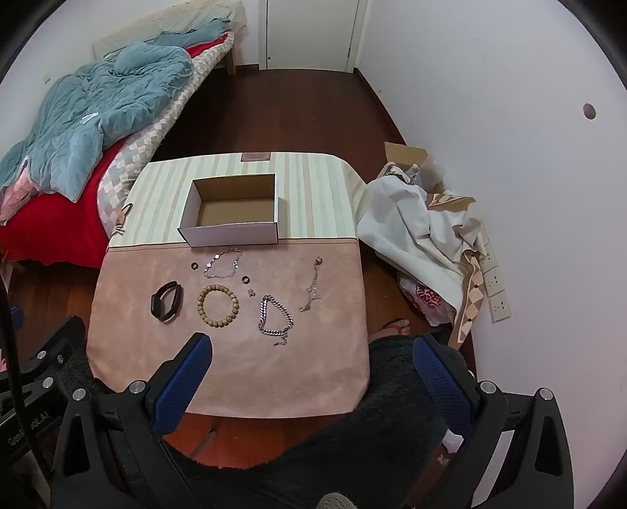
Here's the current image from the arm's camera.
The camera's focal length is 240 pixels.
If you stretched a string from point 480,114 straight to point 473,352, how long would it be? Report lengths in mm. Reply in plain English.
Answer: Straight line: 914 mm.
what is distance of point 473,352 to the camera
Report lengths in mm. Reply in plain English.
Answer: I'd say 745 mm.
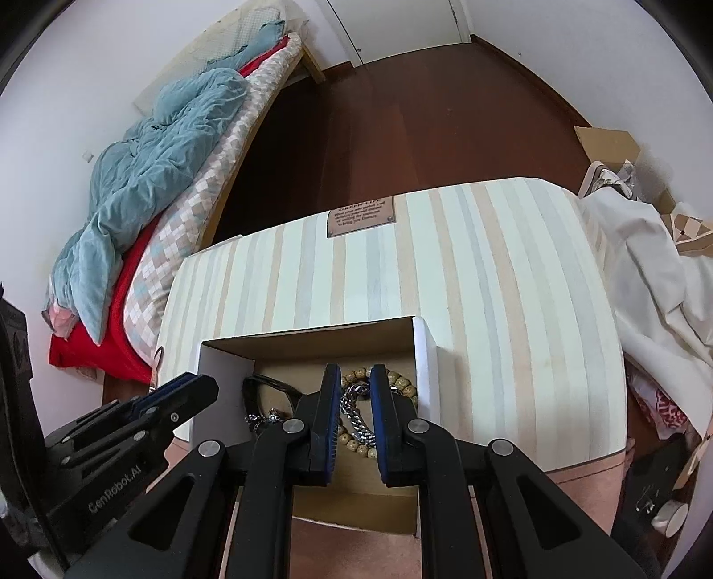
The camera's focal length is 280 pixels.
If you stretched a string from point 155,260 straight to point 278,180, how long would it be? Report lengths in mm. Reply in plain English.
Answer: Straight line: 869 mm.
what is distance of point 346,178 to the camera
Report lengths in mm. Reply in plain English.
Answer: I'd say 981 mm.
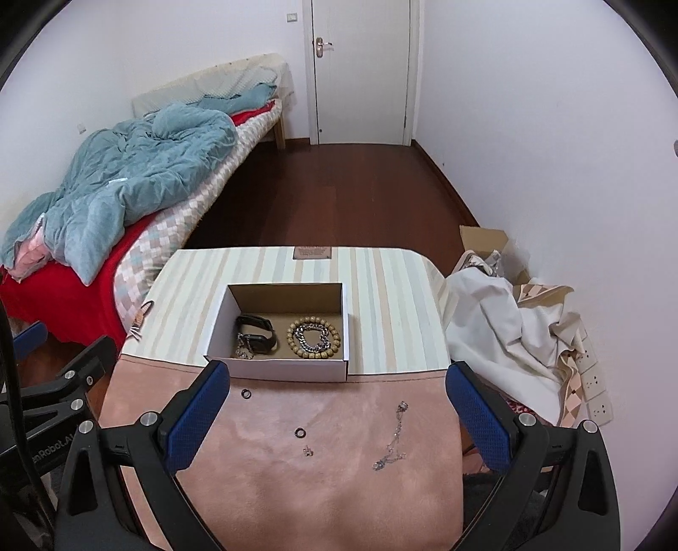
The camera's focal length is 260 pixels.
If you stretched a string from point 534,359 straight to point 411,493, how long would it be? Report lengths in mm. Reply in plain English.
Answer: Straight line: 580 mm.
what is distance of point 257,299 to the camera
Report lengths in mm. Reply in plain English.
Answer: I'd say 390 mm.
